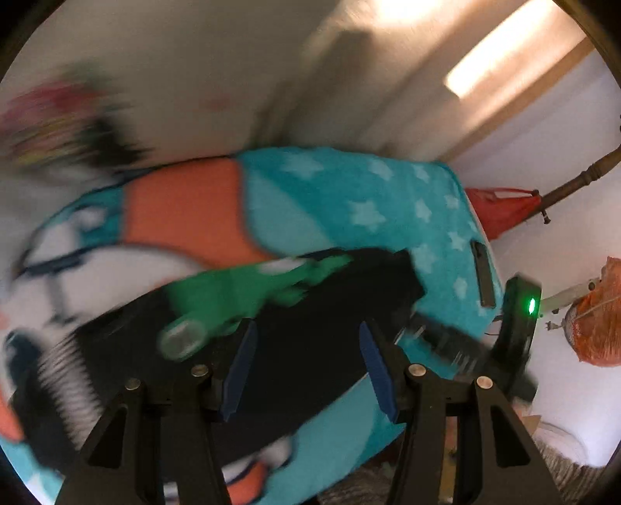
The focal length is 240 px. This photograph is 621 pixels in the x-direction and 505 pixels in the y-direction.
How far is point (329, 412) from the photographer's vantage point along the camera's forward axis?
0.686 ft

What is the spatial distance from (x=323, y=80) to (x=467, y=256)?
43.0cm

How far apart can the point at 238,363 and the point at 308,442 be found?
0.179 meters

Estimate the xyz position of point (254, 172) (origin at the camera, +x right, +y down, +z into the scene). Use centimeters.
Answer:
(-6.3, -10.2, 25.9)

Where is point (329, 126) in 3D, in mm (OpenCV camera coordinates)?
(30, -194, 307)

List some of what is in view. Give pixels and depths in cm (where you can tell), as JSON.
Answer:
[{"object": "green light", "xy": [531, 305]}, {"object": "blanket", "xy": [349, 194], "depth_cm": 31.7}, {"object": "red bag", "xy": [504, 209], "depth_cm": 56.7}, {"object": "pants", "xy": [329, 311], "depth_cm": 22.7}, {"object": "orange net bag", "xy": [597, 318]}]

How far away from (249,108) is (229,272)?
0.474 feet

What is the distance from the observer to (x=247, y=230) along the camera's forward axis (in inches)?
9.29

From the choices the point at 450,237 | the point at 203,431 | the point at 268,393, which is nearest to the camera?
the point at 203,431

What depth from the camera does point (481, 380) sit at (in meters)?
0.062

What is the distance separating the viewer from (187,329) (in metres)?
0.167

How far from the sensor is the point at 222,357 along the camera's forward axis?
83mm

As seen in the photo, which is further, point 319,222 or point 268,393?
point 319,222

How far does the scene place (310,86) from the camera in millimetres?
217

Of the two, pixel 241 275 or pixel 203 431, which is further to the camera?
pixel 241 275

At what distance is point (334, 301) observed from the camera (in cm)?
23.2

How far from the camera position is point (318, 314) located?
0.223 meters

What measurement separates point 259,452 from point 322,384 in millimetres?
95
